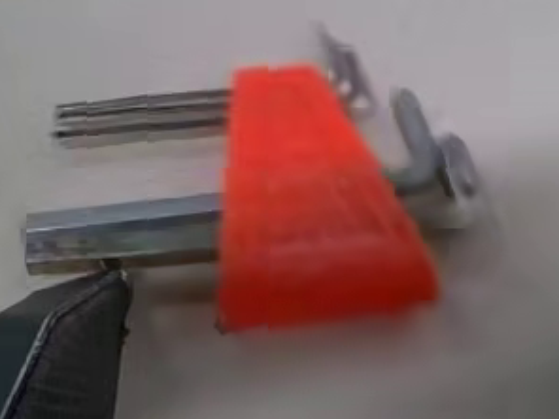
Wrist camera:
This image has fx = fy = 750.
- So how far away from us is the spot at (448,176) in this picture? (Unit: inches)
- 4.6 in
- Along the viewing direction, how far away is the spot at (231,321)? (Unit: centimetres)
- 9.8 cm
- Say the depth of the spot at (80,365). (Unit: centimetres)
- 7.9 cm
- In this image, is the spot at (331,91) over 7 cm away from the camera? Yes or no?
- yes
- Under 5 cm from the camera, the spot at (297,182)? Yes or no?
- no
